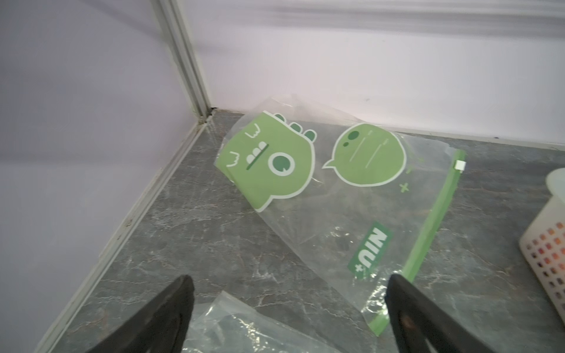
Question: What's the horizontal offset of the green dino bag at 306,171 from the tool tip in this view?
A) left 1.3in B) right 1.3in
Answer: B

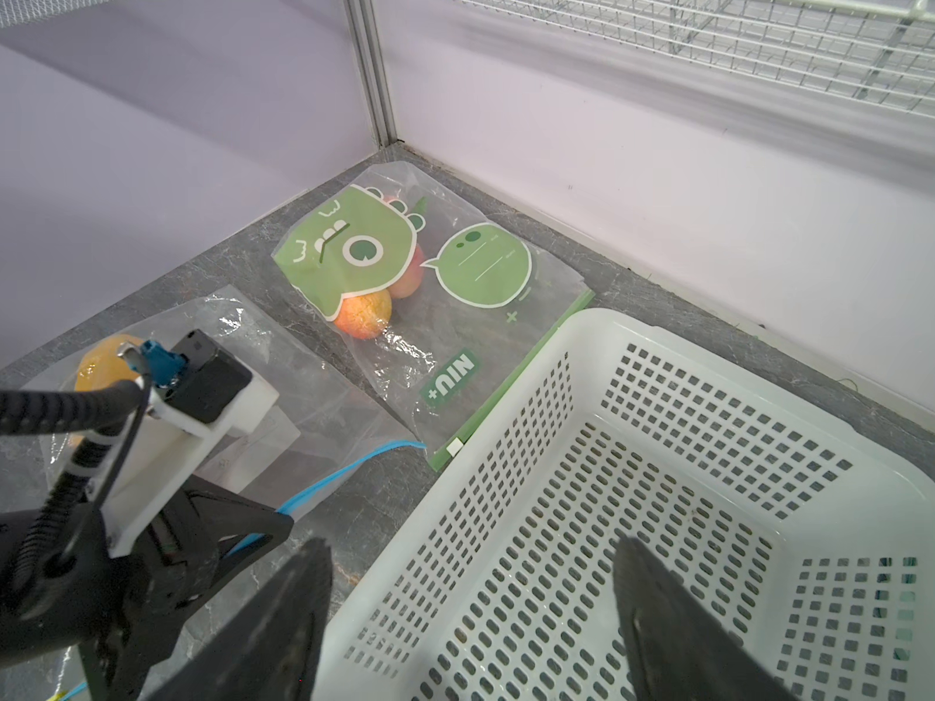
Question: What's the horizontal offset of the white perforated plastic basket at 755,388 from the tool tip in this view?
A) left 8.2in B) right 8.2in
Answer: B

